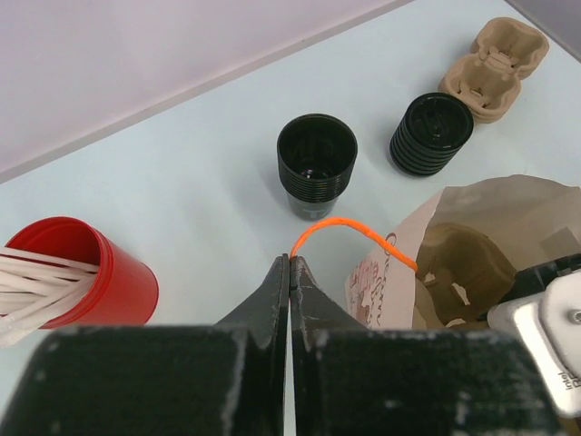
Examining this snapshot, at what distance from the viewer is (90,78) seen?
51.2 centimetres

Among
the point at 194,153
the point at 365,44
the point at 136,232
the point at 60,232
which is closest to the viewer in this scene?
the point at 60,232

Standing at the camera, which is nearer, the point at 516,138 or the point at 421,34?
the point at 516,138

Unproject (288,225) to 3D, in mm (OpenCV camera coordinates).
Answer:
(-8, 7, 510)

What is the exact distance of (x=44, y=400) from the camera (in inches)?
1.19

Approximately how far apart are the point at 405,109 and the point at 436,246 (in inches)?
14.08

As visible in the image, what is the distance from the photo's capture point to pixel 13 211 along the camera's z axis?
519 mm

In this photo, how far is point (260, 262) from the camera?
0.49 meters

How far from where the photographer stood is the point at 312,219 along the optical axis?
503 millimetres

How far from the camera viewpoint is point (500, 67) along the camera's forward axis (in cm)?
54.4

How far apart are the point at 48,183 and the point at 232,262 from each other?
318mm

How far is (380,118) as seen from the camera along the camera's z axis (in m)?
0.58

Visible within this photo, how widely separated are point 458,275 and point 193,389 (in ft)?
1.08

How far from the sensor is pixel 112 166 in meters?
0.55

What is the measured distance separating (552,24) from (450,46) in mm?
251

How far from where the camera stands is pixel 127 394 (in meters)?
0.03

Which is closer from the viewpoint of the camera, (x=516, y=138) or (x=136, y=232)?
(x=136, y=232)

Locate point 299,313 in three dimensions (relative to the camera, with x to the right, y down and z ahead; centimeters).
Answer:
(0.1, 2.2, 8.6)

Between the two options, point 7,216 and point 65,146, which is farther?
point 65,146

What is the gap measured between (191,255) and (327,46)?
44.7 centimetres

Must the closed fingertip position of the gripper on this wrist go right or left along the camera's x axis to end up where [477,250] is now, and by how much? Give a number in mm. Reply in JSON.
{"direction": "right", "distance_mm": 156}

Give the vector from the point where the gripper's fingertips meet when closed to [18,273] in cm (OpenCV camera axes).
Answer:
(-26.0, 3.3, 18.5)

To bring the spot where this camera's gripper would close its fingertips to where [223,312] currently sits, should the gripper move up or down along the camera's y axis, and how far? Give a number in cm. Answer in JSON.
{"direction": "down", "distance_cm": 10.2}

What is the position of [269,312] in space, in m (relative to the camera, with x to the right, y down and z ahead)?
(-0.006, 0.022, 0.086)

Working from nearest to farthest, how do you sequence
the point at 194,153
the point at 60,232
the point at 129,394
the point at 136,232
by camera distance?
the point at 129,394 < the point at 60,232 < the point at 136,232 < the point at 194,153

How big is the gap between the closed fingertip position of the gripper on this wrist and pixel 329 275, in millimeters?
340

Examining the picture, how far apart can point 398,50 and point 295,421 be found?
2.277 feet
